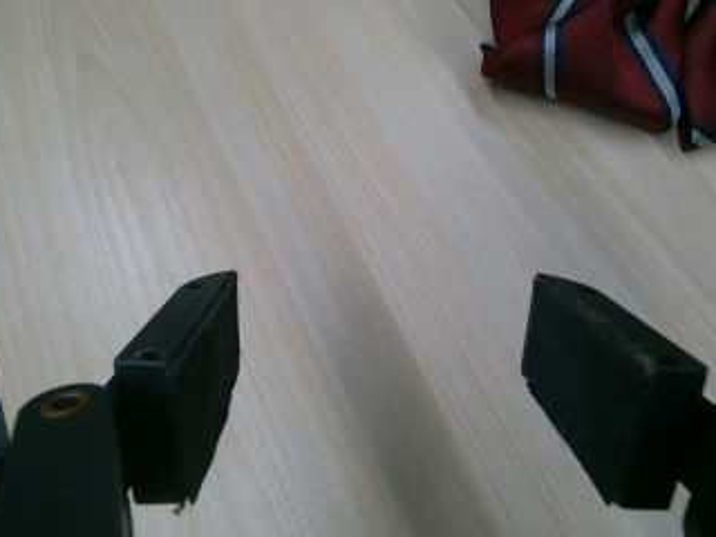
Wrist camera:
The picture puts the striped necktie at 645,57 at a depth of 16.7 cm.
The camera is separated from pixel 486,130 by 18.0 cm.
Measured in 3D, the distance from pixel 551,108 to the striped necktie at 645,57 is 3.2 cm.
